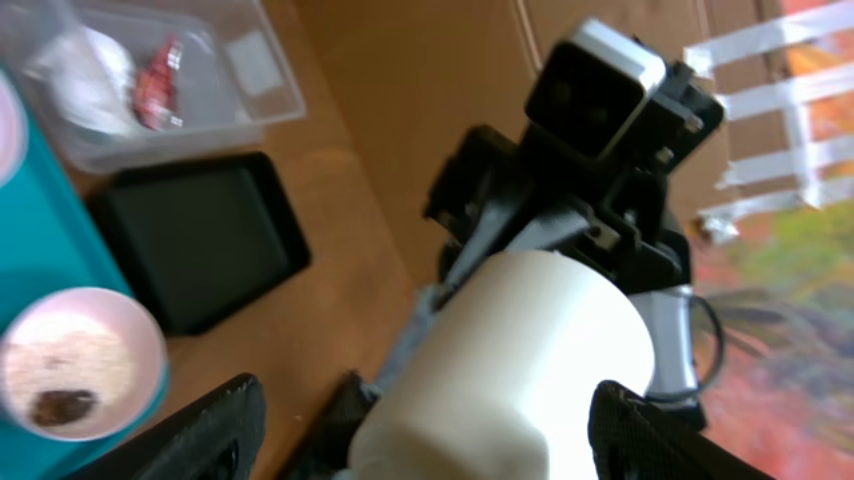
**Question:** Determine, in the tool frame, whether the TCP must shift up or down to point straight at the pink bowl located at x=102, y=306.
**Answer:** down

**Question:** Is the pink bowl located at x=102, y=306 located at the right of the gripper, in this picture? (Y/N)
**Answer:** N

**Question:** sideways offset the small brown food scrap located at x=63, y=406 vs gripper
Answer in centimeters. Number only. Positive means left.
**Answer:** +29.2

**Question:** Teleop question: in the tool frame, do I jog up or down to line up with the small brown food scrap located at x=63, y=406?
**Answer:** down

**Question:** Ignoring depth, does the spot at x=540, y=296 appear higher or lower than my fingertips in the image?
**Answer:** higher

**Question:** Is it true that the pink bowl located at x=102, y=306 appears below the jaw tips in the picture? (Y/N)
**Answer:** N

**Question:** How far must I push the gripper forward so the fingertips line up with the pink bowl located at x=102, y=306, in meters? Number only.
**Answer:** 0.243

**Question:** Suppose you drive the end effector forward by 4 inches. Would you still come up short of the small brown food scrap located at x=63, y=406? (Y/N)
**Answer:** Y

